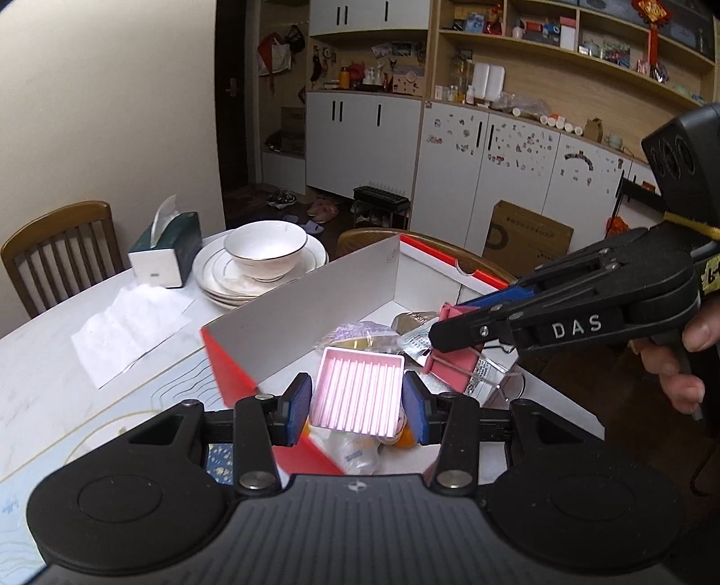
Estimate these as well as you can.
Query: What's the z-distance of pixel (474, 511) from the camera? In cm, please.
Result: ~5.0 centimetres.
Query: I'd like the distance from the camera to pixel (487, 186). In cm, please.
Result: ~171.7 centimetres.
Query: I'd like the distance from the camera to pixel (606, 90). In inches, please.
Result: ~47.3 inches.
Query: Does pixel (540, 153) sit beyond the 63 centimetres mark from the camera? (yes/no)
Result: Yes.
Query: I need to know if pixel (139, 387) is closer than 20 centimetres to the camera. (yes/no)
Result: No.
